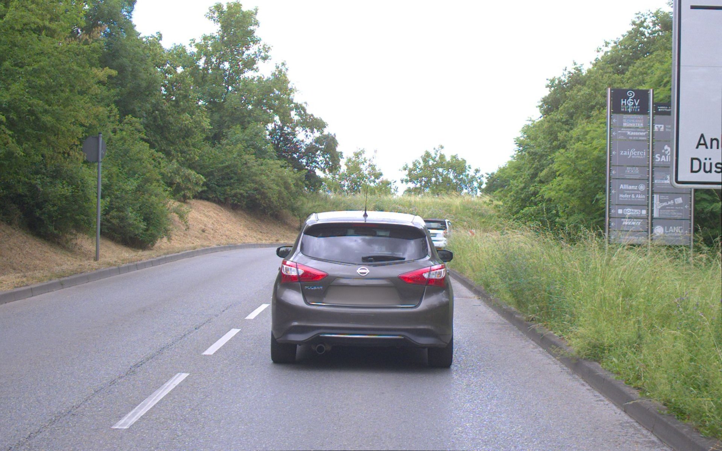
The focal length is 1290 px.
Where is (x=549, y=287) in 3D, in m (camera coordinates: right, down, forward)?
(2.37, 0.82, 15.98)

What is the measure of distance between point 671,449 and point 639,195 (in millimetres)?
12781

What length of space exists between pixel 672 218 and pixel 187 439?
13.9m

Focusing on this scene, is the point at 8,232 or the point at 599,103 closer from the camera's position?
the point at 8,232

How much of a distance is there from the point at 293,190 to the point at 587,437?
5362 centimetres

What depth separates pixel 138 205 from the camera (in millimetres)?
37367

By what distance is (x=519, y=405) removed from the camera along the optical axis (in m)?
10.5

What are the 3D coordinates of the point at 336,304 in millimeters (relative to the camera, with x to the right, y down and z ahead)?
(-204, 765, 11788)

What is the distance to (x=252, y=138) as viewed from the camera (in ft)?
205

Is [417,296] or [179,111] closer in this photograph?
[417,296]

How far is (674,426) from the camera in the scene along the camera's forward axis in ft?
28.3

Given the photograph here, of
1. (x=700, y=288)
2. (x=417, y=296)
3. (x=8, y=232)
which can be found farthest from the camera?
(x=8, y=232)

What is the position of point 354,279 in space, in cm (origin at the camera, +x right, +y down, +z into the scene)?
(-4, 52, 1167)

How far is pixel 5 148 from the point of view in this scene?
22.3 m

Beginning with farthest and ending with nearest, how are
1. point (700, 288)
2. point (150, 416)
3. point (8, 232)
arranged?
point (8, 232) → point (700, 288) → point (150, 416)

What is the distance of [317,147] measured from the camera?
72753mm

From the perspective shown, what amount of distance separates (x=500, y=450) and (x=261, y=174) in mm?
52523

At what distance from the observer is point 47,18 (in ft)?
82.1

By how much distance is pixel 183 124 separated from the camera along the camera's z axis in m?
48.5

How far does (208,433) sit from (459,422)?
1.86 m

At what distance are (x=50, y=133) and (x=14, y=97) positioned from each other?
4.59ft

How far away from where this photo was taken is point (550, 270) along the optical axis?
16503 millimetres

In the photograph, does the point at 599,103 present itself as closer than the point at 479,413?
No
